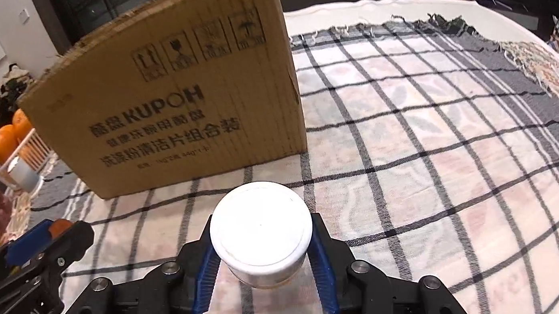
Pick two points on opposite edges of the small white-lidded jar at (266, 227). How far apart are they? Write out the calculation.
Physical size: about 3.8 cm
Endpoints: (228, 266), (298, 195)
Size in pixels = sqrt((298 - 228)^2 + (266 - 195)^2) = 100 px
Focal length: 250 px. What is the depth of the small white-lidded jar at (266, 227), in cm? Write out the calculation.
Depth = focal length * physical size / size in pixels = 250 * 3.8 / 100 = 9.5 cm
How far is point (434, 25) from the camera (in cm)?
34.7
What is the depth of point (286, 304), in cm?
13.6
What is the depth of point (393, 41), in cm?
32.5
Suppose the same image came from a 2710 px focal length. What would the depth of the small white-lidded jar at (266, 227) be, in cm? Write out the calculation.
Depth = focal length * physical size / size in pixels = 2710 * 3.8 / 100 = 103.0 cm
